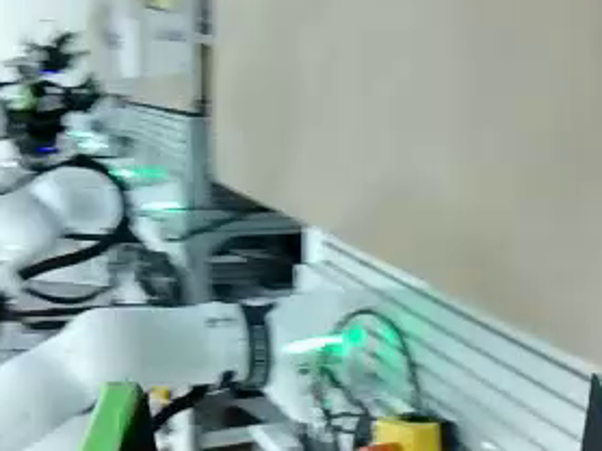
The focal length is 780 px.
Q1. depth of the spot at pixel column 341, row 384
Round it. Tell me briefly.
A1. Depth: 106 centimeters.

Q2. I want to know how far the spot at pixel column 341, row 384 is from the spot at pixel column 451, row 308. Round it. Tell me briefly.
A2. approx 28 centimeters

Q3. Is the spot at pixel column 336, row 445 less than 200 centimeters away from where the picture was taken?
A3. Yes.

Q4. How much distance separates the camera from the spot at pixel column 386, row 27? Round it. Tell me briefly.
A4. Approximately 65 centimeters.

